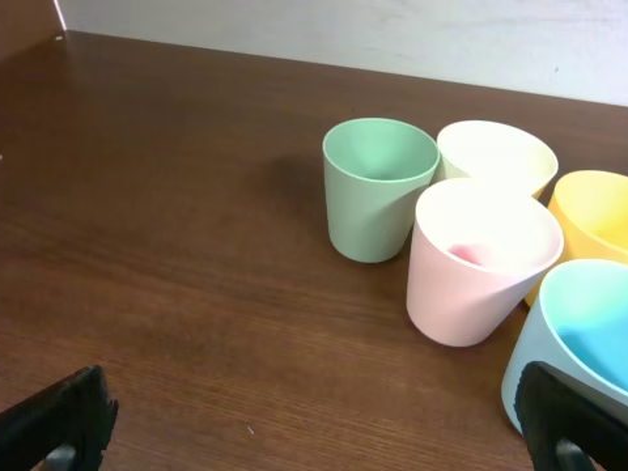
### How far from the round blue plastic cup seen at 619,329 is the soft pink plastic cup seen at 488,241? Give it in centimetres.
That's roughly 8.4 centimetres.

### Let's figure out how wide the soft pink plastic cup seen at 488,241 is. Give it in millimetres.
Best guess: 98 millimetres.

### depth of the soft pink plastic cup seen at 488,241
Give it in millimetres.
The camera is 270 millimetres from the soft pink plastic cup seen at 488,241.

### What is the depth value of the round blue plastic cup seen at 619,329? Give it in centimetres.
22.0 centimetres.

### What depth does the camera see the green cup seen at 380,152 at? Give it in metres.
Roughly 0.312 metres from the viewpoint.

